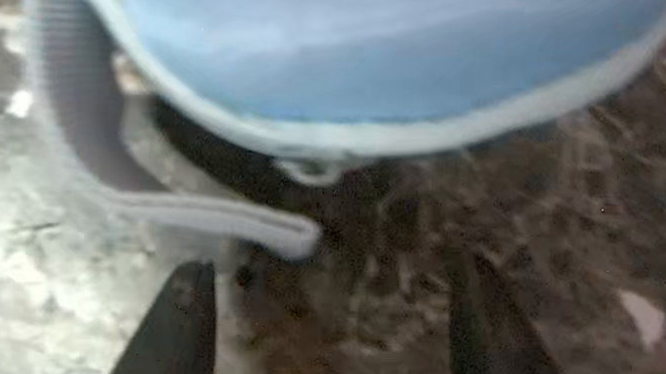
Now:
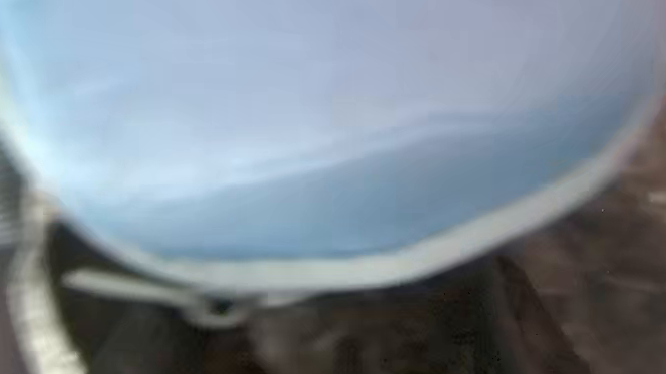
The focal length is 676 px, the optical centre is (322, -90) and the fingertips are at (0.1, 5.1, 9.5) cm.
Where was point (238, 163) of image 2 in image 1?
[313, 26]
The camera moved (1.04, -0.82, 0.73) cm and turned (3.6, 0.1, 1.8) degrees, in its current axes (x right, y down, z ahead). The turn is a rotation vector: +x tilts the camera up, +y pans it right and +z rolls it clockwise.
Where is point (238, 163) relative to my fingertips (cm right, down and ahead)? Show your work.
Match in image 1: (313, 26)
Lens distortion: small, but non-square pixels can throw off triangulation
Depth ~ 6.6 cm
Right of the camera ~ -0.8 cm
Down from the camera ~ 2.3 cm
Offset = (right, down, depth) - fingertips = (-0.8, 2.3, 6.6) - (0.1, 5.1, 9.5) = (-0.9, -2.8, -2.9) cm
Is that point where the fingertips would close? no
